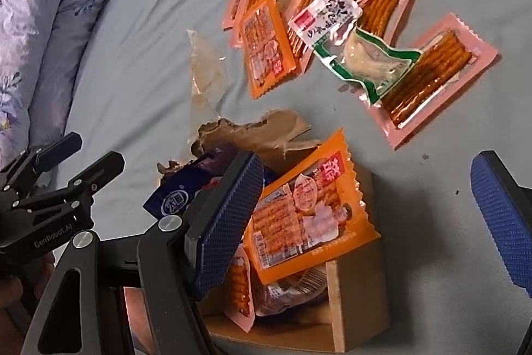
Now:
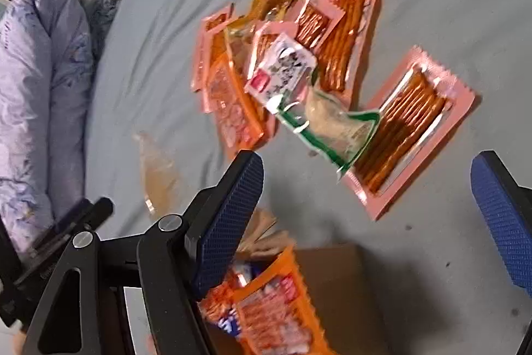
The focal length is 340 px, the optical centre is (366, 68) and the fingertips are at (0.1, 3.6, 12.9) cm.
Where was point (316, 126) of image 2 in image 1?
[354, 62]
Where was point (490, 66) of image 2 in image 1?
[511, 35]
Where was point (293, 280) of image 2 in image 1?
[337, 161]
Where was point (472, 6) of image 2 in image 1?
out of view
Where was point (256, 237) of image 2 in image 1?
[291, 137]
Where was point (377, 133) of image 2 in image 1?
[409, 75]
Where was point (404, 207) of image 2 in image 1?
[423, 139]
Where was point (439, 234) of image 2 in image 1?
[453, 165]
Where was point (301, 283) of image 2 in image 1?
[348, 162]
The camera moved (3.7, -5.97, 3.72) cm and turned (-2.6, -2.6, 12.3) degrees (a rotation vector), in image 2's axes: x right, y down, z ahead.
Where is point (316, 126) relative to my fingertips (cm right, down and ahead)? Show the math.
In image 1: (354, 62)
Lens distortion: small
With the camera's turn undone = (354, 62) rotated by (2.6, 2.6, -12.3) degrees = (367, 48)
Shift in y = 48 - 126 = -78 px
Pixels from centre = 48 - 68 = -20 px
Depth = (focal length * move down - pixels from centre * move ahead) / shift = (340 * (-5.97) - (-20) * 3.72) / (-78) = (-2029.8 - (-74.4)) / (-78) = -1955.4 / (-78) = 25.1 cm
Right of the camera = (x - centre x) * depth / focal length = (316 - 366) * 25.1 / 340 = -3.7 cm
Down from the camera = (y - centre y) * depth / focal length = (126 - 68) * 25.1 / 340 = 4.3 cm
Offset = (right, down, depth) - fingertips = (-3.7, 4.3, 25.1) - (0.1, 3.6, 12.9) = (-3.8, 0.7, 12.2) cm
If I closed now, would that point be between the fingertips? no
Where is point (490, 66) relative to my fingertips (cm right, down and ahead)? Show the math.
In image 1: (511, 35)
Lens distortion: too large to triangulate
Depth: about 20.3 cm
Right of the camera: about 7.8 cm
Down from the camera: about -0.2 cm
Offset = (right, down, depth) - fingertips = (7.8, -0.2, 20.3) - (0.1, 3.6, 12.9) = (7.7, -3.8, 7.4) cm
If I closed now, would that point be between the fingertips? no
